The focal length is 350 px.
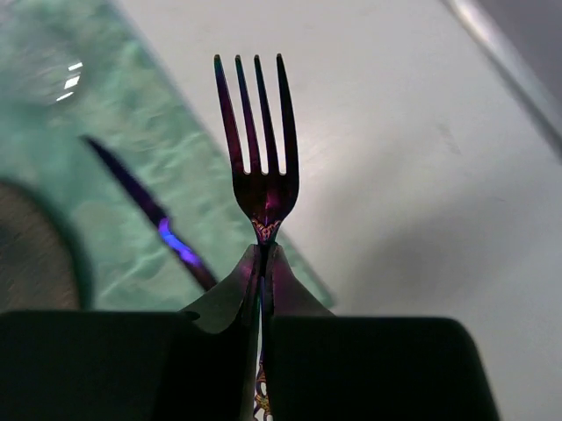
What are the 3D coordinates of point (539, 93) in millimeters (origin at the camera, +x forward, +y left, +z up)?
(257, -195, 93)

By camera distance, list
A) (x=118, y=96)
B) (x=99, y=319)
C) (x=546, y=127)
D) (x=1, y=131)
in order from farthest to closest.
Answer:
(x=1, y=131), (x=118, y=96), (x=546, y=127), (x=99, y=319)

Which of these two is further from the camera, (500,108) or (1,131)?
(1,131)

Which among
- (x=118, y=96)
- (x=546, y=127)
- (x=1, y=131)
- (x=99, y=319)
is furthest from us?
(x=1, y=131)

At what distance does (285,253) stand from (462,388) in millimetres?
266

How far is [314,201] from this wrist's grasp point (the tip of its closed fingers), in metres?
0.146

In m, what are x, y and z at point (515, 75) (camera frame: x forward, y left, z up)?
(0.258, -0.178, 0.106)

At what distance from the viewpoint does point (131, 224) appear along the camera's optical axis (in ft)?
1.049

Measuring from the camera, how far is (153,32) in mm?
306

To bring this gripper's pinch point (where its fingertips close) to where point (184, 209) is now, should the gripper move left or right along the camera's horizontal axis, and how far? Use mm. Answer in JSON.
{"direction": "left", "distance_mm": 80}

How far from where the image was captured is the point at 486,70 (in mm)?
260

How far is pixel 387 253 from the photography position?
11.02 inches

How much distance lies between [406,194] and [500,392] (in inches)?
6.92

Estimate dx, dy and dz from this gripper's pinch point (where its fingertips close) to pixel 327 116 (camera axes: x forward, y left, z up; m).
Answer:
(0.132, -0.045, 0.098)

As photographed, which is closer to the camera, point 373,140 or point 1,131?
point 373,140

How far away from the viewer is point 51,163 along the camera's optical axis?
1.085 ft

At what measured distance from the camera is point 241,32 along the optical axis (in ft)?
0.957

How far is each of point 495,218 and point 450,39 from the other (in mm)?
143

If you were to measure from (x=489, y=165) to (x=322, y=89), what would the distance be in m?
0.143

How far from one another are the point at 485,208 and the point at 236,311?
25.2 centimetres

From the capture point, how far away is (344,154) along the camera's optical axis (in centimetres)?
28.1

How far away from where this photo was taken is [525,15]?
0.252m

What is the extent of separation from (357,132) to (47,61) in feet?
0.990

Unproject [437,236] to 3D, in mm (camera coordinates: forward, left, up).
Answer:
(272, -124, -16)

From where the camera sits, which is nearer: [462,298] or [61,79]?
[462,298]

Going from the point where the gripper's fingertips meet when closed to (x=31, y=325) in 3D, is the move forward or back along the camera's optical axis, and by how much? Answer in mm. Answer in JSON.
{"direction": "back", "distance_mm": 116}

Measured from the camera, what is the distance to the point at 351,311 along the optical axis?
28.8 cm
